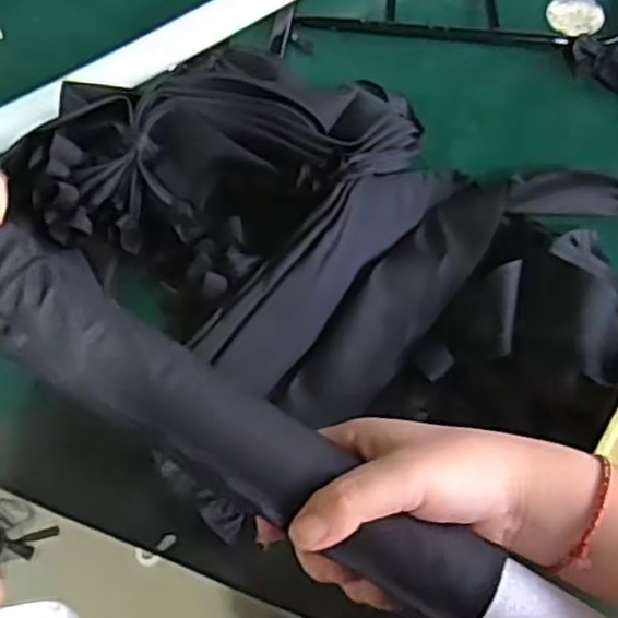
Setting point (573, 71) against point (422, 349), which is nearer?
point (422, 349)

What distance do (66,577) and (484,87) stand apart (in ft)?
3.789

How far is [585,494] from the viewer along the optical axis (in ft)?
1.174

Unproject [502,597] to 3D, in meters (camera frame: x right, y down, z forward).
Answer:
(0.086, 0.127, 0.350)

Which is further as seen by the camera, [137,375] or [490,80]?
[490,80]

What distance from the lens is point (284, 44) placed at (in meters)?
0.956

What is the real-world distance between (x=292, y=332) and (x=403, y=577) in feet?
1.385

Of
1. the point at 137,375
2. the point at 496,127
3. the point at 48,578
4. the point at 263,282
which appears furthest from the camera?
the point at 48,578

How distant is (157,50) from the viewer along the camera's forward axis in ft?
3.053

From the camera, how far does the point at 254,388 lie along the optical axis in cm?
73.4

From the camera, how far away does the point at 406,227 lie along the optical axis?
78.8 cm

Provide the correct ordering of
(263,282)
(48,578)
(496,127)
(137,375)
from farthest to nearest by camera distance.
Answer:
1. (48,578)
2. (496,127)
3. (263,282)
4. (137,375)

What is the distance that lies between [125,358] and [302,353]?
420mm

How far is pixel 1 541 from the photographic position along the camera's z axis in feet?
5.000

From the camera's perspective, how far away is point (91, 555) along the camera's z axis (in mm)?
1516

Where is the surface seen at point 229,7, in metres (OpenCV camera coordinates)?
(-0.094, -0.364, 0.958)

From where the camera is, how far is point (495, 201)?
776mm

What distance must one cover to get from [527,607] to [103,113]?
653 mm

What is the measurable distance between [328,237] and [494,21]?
0.390m

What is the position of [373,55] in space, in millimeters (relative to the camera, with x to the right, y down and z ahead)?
(80, -308, 955)

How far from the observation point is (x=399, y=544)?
0.347 m

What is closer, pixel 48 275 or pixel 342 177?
pixel 48 275

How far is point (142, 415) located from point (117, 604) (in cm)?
127.9
